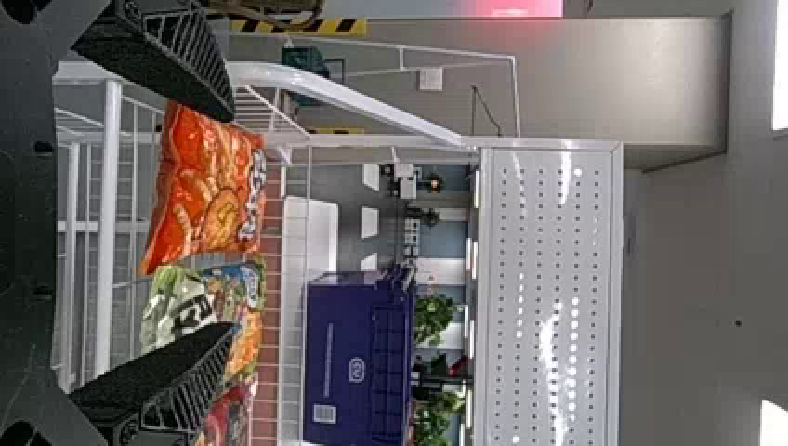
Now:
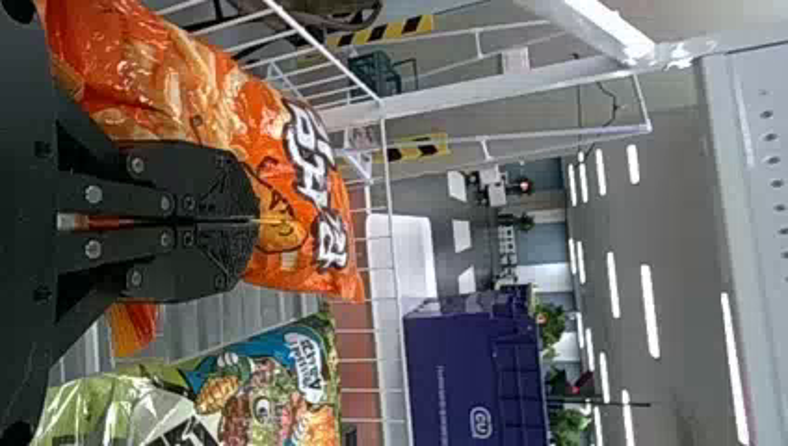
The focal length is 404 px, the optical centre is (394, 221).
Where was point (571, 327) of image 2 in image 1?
[458, 318]
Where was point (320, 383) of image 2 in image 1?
[256, 297]
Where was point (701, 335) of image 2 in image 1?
hidden
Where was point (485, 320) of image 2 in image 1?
[370, 290]
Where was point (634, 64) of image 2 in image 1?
[448, 144]
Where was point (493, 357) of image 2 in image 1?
[372, 320]
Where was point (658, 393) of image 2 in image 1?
hidden
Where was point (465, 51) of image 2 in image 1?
[389, 62]
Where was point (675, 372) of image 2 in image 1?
hidden
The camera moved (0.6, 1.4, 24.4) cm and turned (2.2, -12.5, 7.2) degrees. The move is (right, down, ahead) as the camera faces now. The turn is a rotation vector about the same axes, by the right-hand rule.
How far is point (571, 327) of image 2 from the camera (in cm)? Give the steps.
Same point in image 1: (458, 318)
Lens distortion: small
Corrected for the turn = (458, 318) rotated by (-2.2, 12.5, -7.2) degrees = (568, 326)
Parallax in x = 568 - 571 = -3 px, too small to triangulate
Estimated depth ≈ 824.3 cm
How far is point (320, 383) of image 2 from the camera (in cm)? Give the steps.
Same point in image 1: (256, 297)
Lens distortion: small
Corrected for the turn = (256, 297) rotated by (-2.2, 12.5, -7.2) degrees = (359, 320)
Parallax in y = 320 - 383 = -63 px
Pixels from centre = 320 - 221 = 99 px
Depth = (focal length · move down - pixels from centre · move ahead) / parallax = (404 · 1.4 - 99 · 24.4) / (-63) = (565.6 - 2415.6) / (-63) = -1850 / (-63) = 29.4 cm
